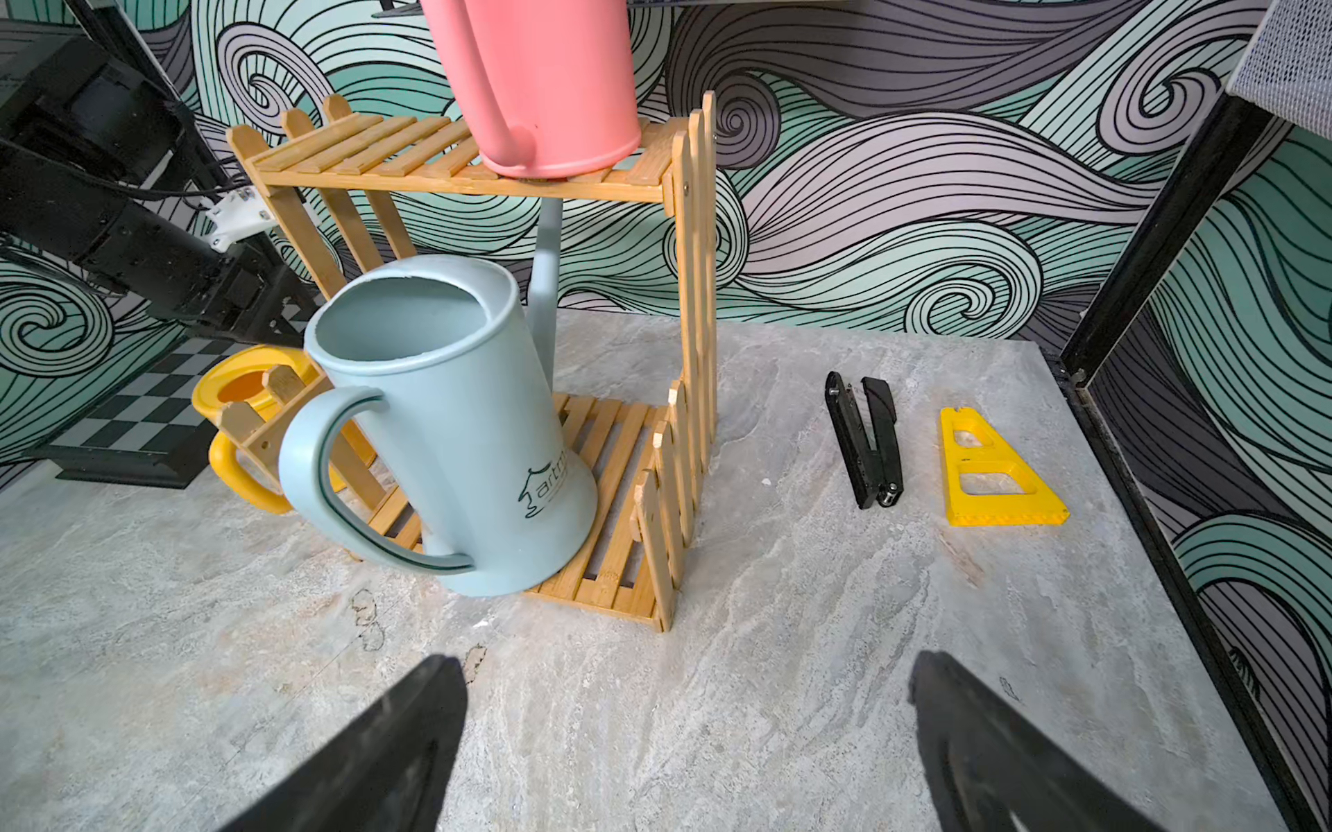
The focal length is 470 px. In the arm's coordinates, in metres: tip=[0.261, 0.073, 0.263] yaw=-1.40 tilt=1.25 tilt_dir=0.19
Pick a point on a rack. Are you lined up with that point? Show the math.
Rack: at (461, 166)
Going straight down, the gripper lands: below the image
Gap right in the image ≈ -0.135 m
Gap up in the image ≈ 0.265 m
Image right, in the arm's axes = (cos(yaw), sin(yaw)) = (cos(-1.40), sin(-1.40)) = (0.170, -0.985)
Image up, in the arm's axes = (-sin(yaw), cos(yaw)) = (0.985, 0.170)
Move = gap right * image right + gap up * image up = -0.135 * (0.170, -0.985) + 0.265 * (0.985, 0.170) = (0.238, 0.178) m
Goal = tip + move = (0.261, 0.073) + (0.238, 0.178) = (0.499, 0.251) m
Distance to move = sqrt(0.238^2 + 0.178^2) = 0.297 m
Lined up (within 0.02 m)? 0.297 >= 0.02, so no
